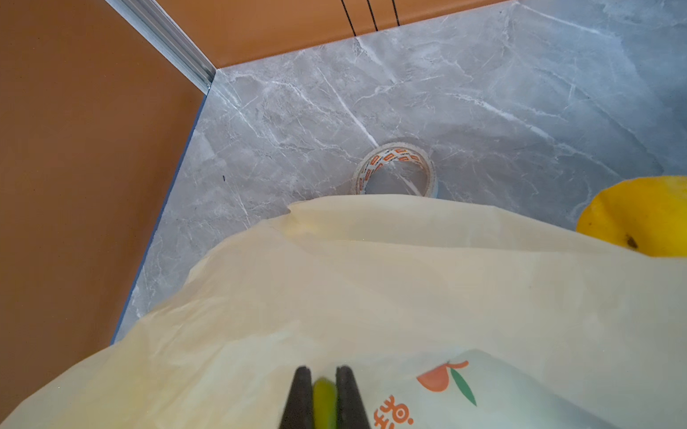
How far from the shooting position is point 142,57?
0.522 metres

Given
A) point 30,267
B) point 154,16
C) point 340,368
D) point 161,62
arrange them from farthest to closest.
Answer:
point 161,62, point 154,16, point 30,267, point 340,368

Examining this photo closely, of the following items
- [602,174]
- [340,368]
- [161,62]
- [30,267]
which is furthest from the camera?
[161,62]

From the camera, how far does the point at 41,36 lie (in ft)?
1.304

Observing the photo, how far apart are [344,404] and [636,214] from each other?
0.189 m

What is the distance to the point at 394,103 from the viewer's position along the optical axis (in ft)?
1.295

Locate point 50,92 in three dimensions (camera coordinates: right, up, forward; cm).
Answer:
(-42.1, 16.4, 40.9)

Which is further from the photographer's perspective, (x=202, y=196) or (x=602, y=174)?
(x=202, y=196)

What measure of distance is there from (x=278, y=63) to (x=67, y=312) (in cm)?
50.2

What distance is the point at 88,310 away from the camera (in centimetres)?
46.4

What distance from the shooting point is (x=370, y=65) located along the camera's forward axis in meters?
0.435

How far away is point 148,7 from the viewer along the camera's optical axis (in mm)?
502

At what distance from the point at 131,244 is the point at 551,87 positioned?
65.4 cm

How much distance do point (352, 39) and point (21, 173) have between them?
19.72 inches

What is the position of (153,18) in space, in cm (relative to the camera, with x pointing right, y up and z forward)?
(-33.8, 32.6, 51.3)

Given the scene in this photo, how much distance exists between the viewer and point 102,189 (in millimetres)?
472

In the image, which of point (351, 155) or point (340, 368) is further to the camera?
point (351, 155)

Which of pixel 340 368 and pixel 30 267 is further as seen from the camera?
pixel 30 267

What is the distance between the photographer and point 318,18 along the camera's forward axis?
0.482 metres

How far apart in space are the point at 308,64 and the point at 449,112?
0.251m

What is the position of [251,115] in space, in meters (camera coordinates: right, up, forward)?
(-0.157, 0.156, 0.499)

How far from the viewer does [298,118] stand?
45.4 cm

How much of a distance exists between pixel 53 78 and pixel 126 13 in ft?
0.539
